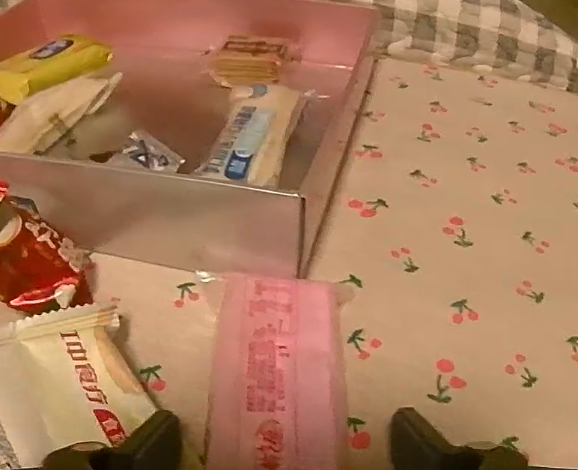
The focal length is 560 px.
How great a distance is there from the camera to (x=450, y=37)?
0.36 meters

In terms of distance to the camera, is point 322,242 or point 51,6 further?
point 51,6

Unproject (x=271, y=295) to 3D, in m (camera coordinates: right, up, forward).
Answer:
(-0.006, -0.019, 0.174)

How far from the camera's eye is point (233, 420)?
14.1cm

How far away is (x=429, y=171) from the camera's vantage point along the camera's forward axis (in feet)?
0.89

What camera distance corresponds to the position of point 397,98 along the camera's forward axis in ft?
1.06

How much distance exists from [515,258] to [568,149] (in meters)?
0.11

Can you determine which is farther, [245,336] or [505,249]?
[505,249]

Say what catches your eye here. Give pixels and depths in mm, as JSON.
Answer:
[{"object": "pink packet", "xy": [278, 398], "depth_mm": 146}, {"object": "white packet", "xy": [55, 382], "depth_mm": 148}]

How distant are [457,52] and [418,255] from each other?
8.19 inches

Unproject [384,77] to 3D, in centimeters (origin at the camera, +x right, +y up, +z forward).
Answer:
(6.0, 10.0, 34.3)

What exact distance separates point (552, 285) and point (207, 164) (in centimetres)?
15.1

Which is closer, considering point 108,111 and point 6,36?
point 108,111

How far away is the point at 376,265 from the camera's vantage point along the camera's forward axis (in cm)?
22.2

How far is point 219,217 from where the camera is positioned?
0.628ft

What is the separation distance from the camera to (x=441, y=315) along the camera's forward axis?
20.3 centimetres

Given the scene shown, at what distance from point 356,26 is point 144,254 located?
0.662ft

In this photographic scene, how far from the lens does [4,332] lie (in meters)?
0.16
